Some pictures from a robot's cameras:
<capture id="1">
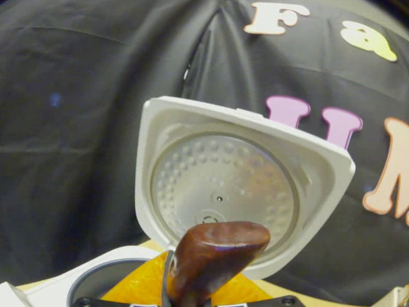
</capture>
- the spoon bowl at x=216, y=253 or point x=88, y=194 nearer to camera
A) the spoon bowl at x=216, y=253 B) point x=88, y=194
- A)
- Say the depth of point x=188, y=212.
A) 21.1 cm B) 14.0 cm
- A)
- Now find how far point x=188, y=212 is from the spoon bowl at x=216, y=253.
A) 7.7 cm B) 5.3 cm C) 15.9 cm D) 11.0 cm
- C)
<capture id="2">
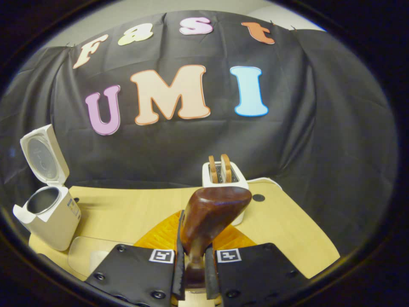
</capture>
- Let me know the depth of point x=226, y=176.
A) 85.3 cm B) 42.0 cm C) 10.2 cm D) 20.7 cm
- B)
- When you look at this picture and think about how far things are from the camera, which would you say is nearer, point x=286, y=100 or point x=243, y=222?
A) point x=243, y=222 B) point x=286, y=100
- A)
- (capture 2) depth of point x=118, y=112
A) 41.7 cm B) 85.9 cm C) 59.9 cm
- C)
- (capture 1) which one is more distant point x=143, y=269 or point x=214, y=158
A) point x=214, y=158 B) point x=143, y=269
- A)
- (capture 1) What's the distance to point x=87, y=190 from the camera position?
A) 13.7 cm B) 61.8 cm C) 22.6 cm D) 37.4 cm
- B)
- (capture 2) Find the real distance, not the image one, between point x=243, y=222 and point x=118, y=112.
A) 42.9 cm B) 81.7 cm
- B)
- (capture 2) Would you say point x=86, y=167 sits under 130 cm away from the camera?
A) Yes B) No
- A)
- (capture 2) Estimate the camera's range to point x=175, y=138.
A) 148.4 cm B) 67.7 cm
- B)
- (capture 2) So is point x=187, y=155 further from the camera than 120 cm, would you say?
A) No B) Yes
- A)
